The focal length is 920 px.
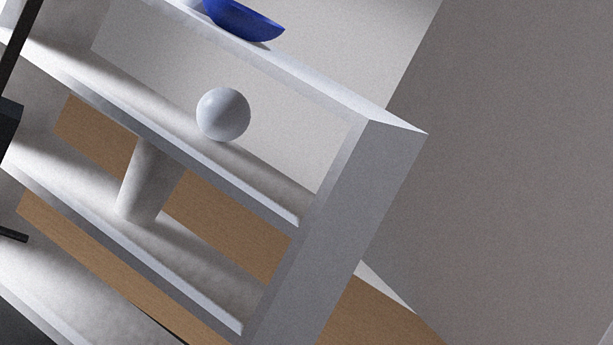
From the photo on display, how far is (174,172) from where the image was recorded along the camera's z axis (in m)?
1.11

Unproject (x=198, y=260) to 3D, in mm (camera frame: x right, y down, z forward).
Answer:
(-130, 106, 1117)

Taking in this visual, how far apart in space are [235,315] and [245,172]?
16.3cm

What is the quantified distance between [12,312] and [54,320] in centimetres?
5.0

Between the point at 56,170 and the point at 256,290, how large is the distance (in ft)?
0.98

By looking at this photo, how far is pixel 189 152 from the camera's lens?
101.1 centimetres

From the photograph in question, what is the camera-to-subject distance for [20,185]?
132.5cm

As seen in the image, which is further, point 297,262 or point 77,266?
point 77,266

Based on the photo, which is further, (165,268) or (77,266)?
(77,266)

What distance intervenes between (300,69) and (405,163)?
0.16m

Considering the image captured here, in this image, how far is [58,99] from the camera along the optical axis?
1.30m

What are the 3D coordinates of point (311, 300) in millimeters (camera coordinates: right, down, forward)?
(6, 144, 1036)

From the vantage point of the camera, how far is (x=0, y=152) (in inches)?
31.68

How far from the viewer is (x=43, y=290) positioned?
1150 millimetres

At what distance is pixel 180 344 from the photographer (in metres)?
1.20

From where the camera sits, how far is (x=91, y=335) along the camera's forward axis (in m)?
1.10

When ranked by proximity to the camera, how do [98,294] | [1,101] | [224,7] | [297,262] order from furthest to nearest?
1. [98,294]
2. [224,7]
3. [297,262]
4. [1,101]
